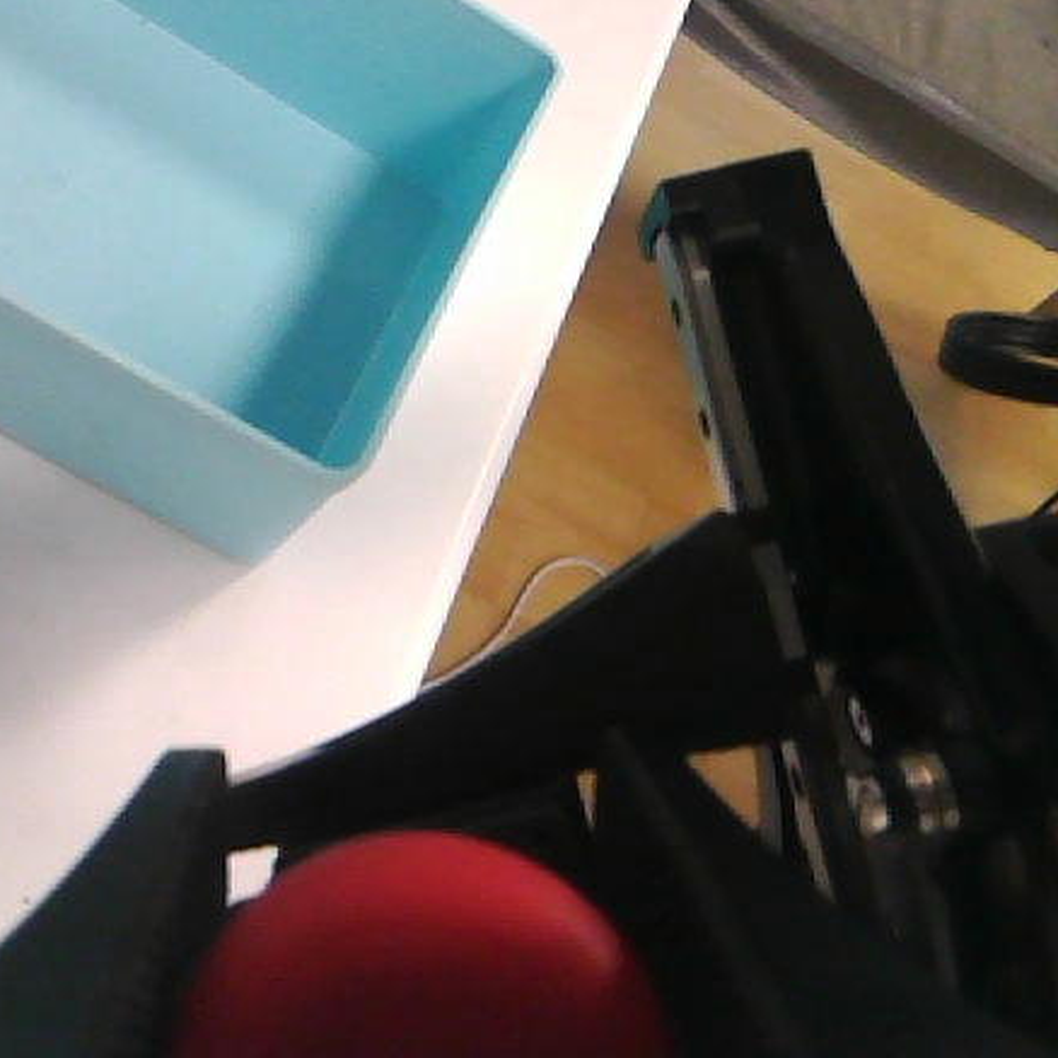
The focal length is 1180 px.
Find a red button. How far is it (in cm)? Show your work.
Pixel: (423, 957)
Opposite edges: (216, 944), (624, 944)
Apparent size = 624 − 216 = 408 px
Actual size ≈ 2.8 cm
Depth = focal length × actual size / apparent size = 1180 × 2.8 / 408 = 8.1 cm
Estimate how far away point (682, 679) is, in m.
0.14
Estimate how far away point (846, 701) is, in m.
0.14
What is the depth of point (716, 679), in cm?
14.0
